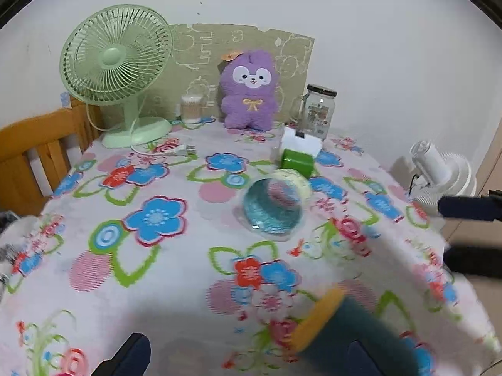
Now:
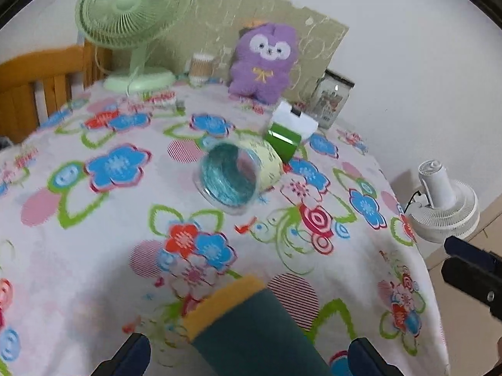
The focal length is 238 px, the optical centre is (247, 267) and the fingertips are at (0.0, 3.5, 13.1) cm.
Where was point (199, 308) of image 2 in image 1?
[302, 326]
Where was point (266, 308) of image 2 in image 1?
[354, 310]
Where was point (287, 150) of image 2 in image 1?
[305, 172]
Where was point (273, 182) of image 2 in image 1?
[306, 203]
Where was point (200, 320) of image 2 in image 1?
[305, 337]
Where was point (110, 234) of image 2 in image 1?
[178, 282]
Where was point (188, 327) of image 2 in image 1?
[293, 346]
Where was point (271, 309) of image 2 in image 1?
[357, 310]
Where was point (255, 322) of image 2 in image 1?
[349, 323]
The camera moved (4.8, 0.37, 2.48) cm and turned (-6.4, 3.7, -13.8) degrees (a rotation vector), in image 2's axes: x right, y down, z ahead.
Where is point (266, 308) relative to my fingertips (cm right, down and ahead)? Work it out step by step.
Same point in image 1: (354, 310)
Lens distortion: too large to triangulate
Estimated depth ≈ 13.4 cm
Right of the camera = (x - centre x) × depth / focal length = (266 - 247) × 13.4 / 238 = 1.1 cm
Down from the camera = (y - centre y) × depth / focal length = (308 - 267) × 13.4 / 238 = 2.3 cm
Offset = (right, down, depth) - fingertips = (1.1, 2.3, 13.4) - (0.0, 3.5, 13.1) = (1.1, -1.2, 0.3) cm
If I closed now, would that point be between the fingertips? maybe
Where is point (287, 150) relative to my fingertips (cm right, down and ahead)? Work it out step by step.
Same point in image 1: (305, 172)
Lens distortion: too large to triangulate
Estimated depth ≈ 29.8 cm
Right of the camera ≈ 5.5 cm
Down from the camera ≈ -16.3 cm
Offset = (right, down, depth) - fingertips = (5.5, -16.3, 29.8) - (0.0, 3.5, 13.1) = (5.5, -19.8, 16.7) cm
If I closed now, would that point be between the fingertips? no
